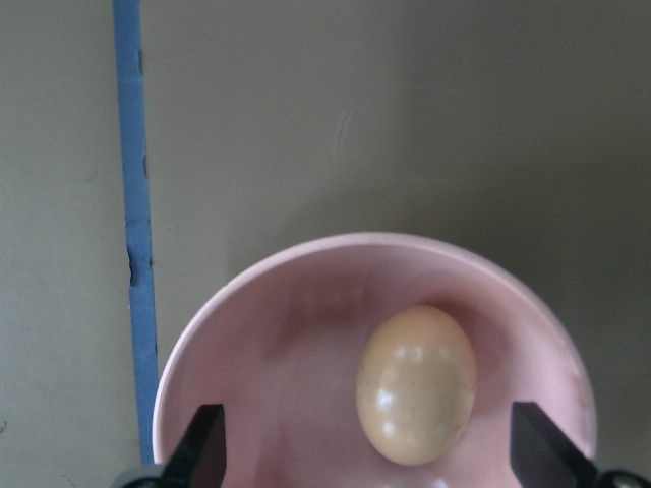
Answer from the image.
Please estimate the real-world length of the egg at pixel (417, 373), taking its longest visible dimension.
5.7 cm

I'm wondering whether the egg at pixel (417, 373) is less wide than 2.5 cm. Yes or no?
no

